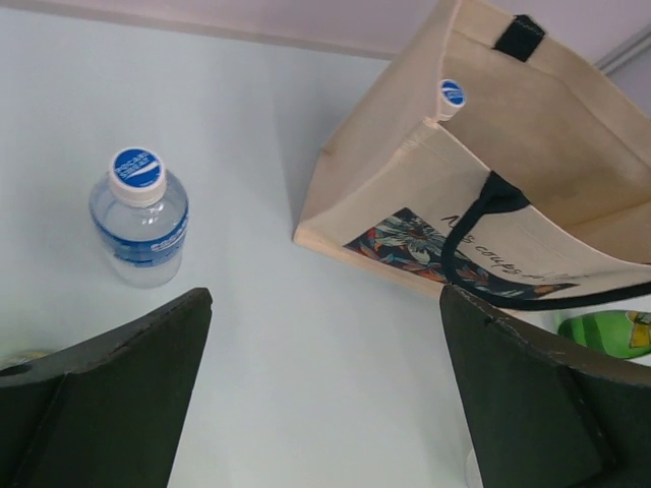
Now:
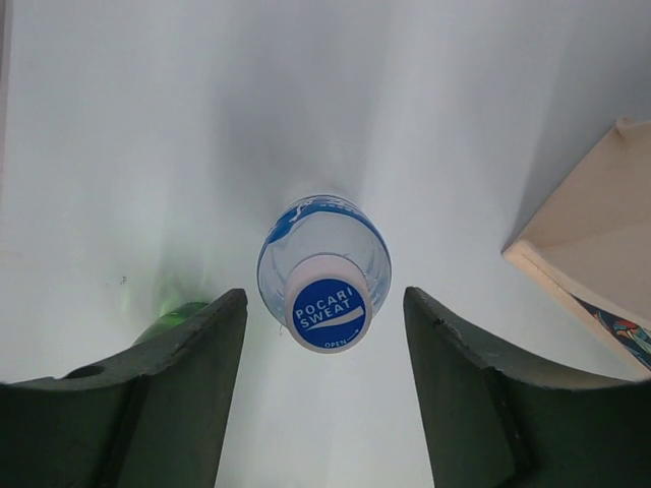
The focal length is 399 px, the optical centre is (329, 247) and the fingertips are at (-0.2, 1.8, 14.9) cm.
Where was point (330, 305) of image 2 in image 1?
[135, 162]
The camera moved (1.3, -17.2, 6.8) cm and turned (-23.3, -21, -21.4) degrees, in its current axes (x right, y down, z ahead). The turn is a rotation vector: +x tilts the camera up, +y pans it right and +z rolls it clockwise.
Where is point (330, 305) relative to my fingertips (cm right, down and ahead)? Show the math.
In image 1: (135, 162)
Lens distortion: small
With the camera's turn undone = (135, 162) rotated by (23.3, 21, 21.4) degrees = (351, -65)
Disparity in y = -65 - 305 = -370 px
Pixels from centre = -65 - 247 = -312 px
Depth = (focal length · move down - pixels from centre · move ahead) / disparity = (399 · (-17.2) - (-312) · 6.8) / (-370) = (-6862.8 - (-2121.6)) / (-370) = -4741.2 / (-370) = 12.8 cm
Right of the camera = (x - centre x) · depth / focal length = (330 - 329) · 12.8 / 399 = 0.0 cm
Down from the camera = (y - centre y) · depth / focal length = (305 - 247) · 12.8 / 399 = 1.9 cm
From the fingertips = (right, down, depth) - fingertips = (0.0, 1.9, 12.8) - (-0.2, 1.8, 14.9) = (0.2, 0.1, -2.1) cm
Is that point where the fingertips would close? maybe
